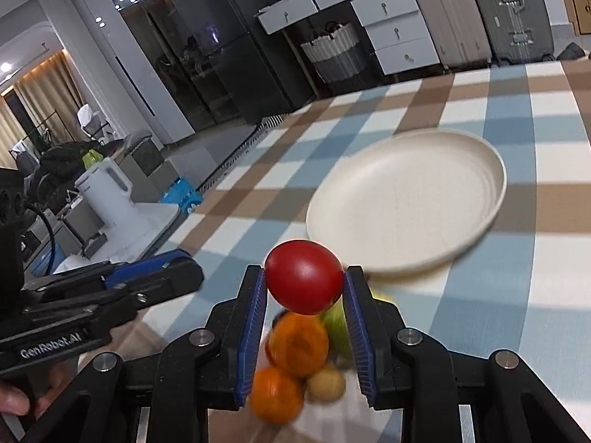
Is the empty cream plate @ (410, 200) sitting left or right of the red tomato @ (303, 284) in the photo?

right

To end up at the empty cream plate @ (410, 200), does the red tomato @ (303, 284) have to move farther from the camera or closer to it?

farther

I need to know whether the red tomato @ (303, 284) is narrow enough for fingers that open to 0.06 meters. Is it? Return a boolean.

true

